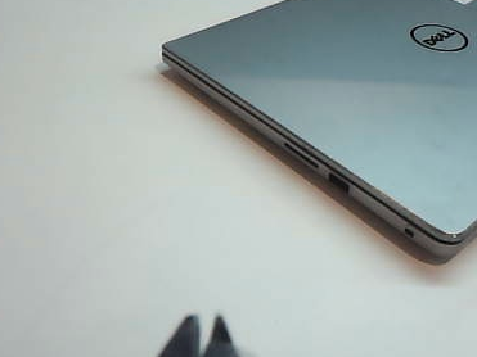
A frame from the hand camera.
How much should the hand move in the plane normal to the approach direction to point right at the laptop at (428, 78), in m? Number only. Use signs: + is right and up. [+0.112, -0.084]
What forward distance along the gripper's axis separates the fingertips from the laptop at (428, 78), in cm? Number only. 26.6
